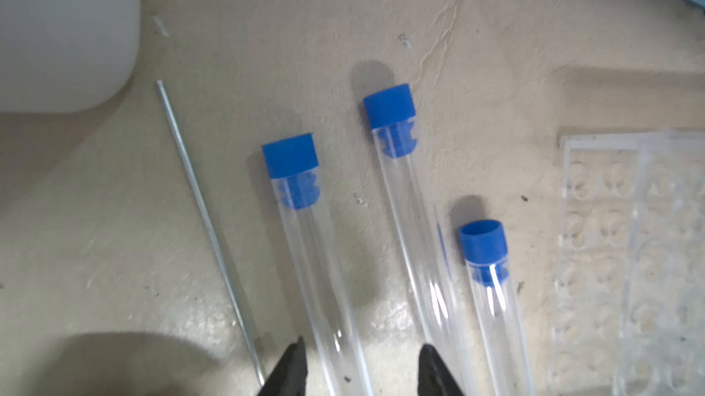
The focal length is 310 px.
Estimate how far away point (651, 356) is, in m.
0.143
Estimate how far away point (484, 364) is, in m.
0.130
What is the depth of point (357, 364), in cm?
12.0
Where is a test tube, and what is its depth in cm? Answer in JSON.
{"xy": [291, 158], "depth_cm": 9.7}
